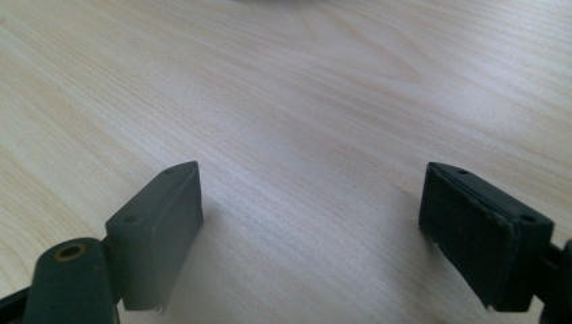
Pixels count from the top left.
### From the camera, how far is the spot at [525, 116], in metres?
0.126

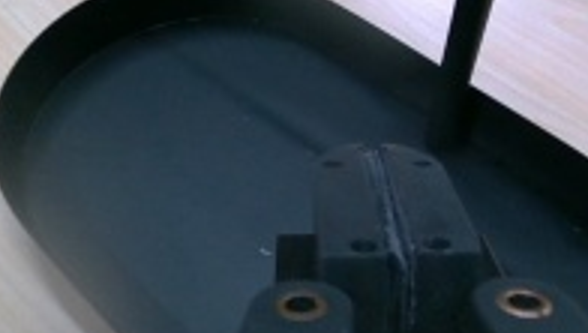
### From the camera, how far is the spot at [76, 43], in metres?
0.296

